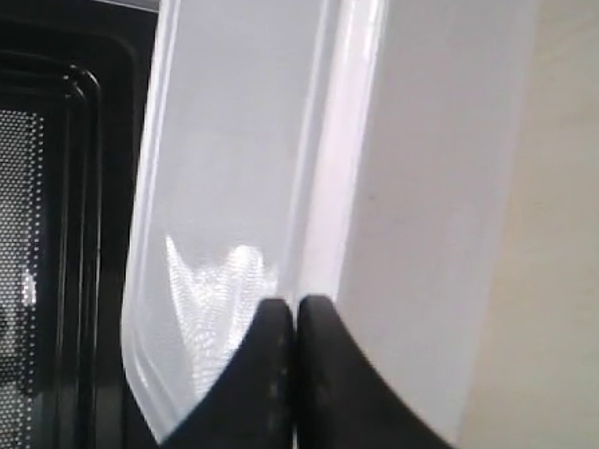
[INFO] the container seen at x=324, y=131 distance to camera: 14.6 cm
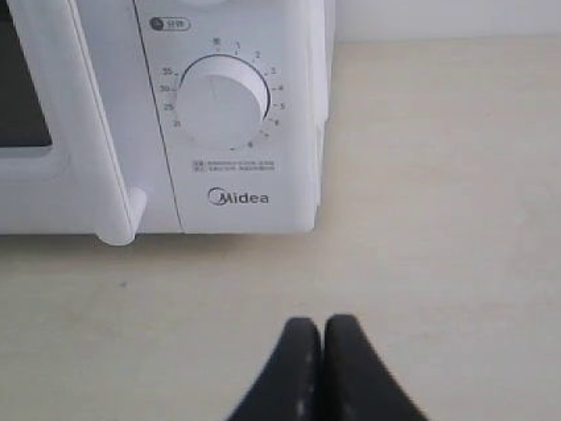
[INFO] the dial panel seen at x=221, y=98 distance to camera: 32.1 cm
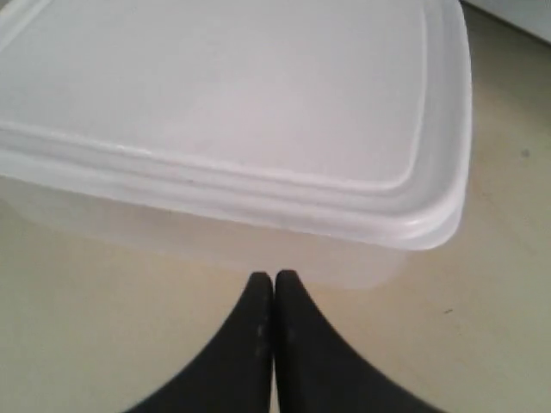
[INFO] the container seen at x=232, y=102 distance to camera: 14.6 cm
